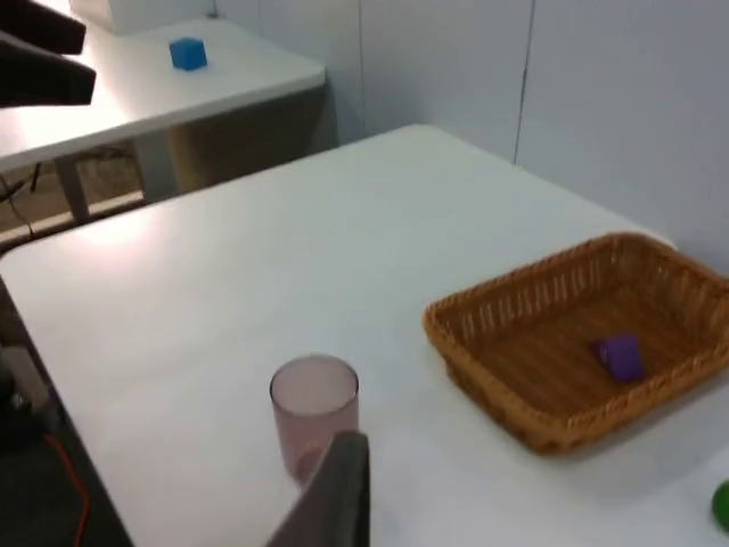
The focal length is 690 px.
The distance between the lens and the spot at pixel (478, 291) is 68.7 cm.
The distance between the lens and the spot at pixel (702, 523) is 53.6 cm.
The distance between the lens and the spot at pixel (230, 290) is 80.6 cm.
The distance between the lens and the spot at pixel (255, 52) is 151.5 cm.
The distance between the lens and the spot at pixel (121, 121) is 120.5 cm.
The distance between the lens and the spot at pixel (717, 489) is 53.5 cm.
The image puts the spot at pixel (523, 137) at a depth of 102.6 cm.
